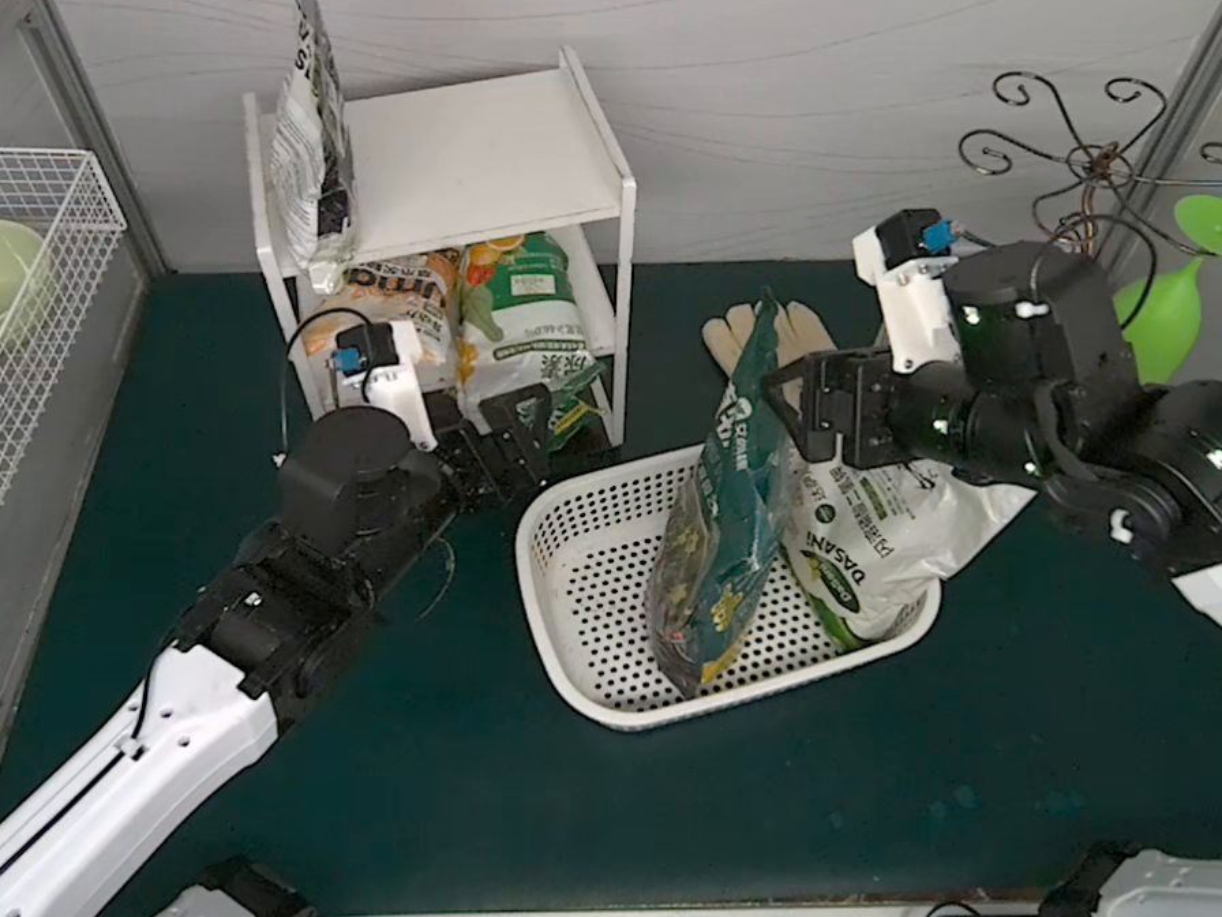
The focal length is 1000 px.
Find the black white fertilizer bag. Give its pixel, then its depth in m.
(314, 198), 0.690 m
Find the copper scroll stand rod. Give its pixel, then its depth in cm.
(1037, 133), 90.5 cm
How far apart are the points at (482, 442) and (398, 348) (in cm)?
8.5
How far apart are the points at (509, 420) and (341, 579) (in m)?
0.156
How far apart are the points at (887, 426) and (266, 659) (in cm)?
36.5
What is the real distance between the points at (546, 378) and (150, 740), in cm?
47.2
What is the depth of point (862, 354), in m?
0.578
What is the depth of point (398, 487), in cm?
55.0
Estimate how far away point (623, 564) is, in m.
0.974
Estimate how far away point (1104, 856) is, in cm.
68.9
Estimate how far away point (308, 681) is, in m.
0.534
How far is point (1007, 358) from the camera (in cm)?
47.2
